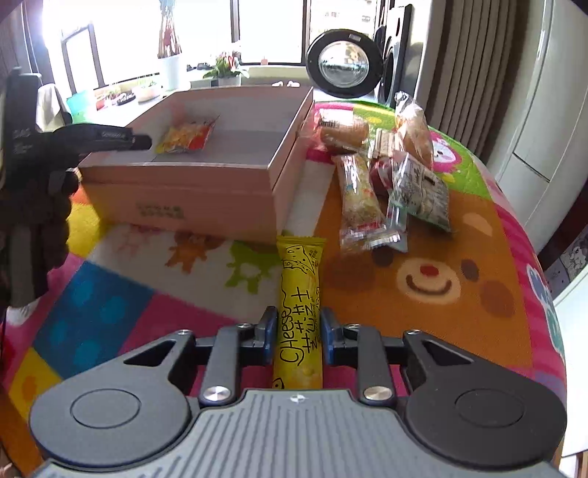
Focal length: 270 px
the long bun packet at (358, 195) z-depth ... 0.228 m
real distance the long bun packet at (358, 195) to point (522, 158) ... 0.672 m
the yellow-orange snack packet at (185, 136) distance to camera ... 0.304 m
